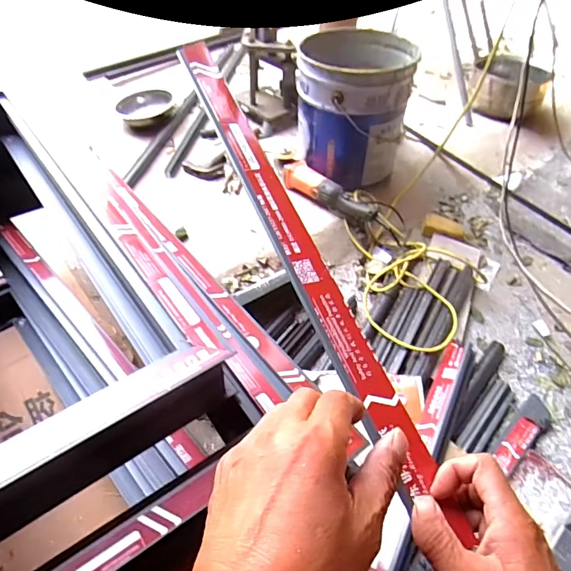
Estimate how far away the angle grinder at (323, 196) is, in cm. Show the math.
Opposite edges: (282, 168), (370, 221)
Real size ≈ 27.1 cm
Apparent size = √((370 − 282)² + (221 − 168)²) = 103 px
Focal length ≈ 430 px
Depth = focal length × real size ÷ apparent size = 430 × 27.1 ÷ 103 = 113.1 cm
